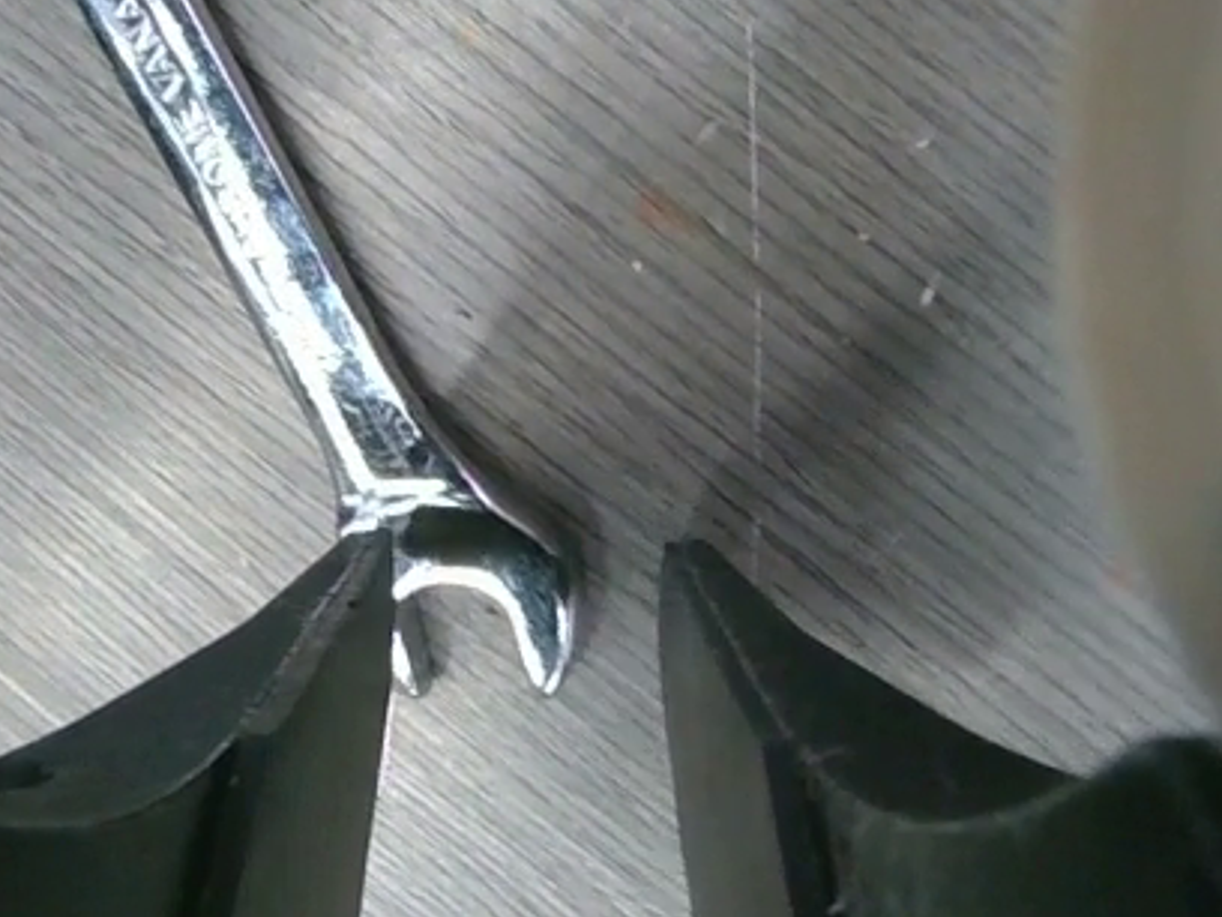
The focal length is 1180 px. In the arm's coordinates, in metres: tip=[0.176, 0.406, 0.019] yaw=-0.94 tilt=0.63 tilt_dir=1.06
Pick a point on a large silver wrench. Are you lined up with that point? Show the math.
Large silver wrench: at (399, 474)
Spot straight below the gripper: (535, 546)
Error right in the picture ≈ -0.019 m
Error up in the picture ≈ 0.008 m
Picture right, in the arm's axes = (cos(yaw), sin(yaw)) = (cos(-0.94), sin(-0.94)) = (0.590, -0.808)
Picture up, in the arm's axes = (-sin(yaw), cos(yaw)) = (0.808, 0.590)
Move = error right × picture right + error up × picture up = -0.019 × (0.590, -0.808) + 0.008 × (0.808, 0.590) = (-0.005, 0.020) m
Target = tip + move = (0.176, 0.406) + (-0.005, 0.020) = (0.171, 0.426) m
Length of the move = √((-0.005)² + 0.020²) = 0.021 m
Lined up (within 0.02 m)? 0.021 ≥ 0.02, so no
